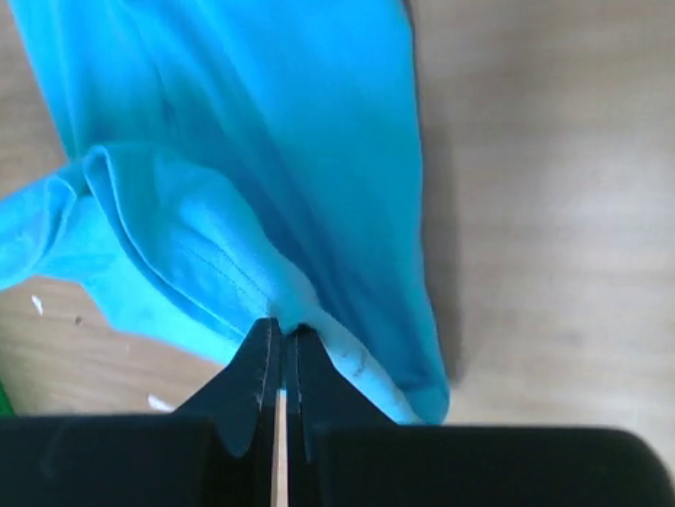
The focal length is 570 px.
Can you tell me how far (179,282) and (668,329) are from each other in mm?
163

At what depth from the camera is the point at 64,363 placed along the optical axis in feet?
1.450

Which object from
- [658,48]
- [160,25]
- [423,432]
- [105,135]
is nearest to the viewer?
[423,432]

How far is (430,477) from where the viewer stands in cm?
3.3

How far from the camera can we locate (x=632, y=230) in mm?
186

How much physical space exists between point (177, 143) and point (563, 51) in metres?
0.153

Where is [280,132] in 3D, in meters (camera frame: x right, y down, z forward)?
(-0.022, -0.046, 0.215)

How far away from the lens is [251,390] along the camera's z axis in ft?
0.302

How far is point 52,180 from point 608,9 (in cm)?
18.6

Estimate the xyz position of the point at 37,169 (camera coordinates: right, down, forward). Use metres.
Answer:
(-0.178, -0.050, 0.324)

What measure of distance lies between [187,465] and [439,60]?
0.572 feet

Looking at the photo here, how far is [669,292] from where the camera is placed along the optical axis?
0.191 m

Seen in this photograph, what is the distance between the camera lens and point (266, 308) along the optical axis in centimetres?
15.5

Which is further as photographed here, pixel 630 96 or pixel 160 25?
pixel 160 25

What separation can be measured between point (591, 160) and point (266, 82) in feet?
0.369

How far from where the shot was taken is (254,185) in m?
0.231

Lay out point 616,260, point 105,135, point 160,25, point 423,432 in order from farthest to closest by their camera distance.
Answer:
1. point 105,135
2. point 160,25
3. point 616,260
4. point 423,432

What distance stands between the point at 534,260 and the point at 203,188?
0.118 m

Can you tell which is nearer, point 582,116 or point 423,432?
point 423,432

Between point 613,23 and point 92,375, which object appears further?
point 92,375

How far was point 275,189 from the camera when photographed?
0.751 ft

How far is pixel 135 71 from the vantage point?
0.783 feet

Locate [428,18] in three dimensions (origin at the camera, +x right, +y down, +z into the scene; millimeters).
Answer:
(28, -74, 182)
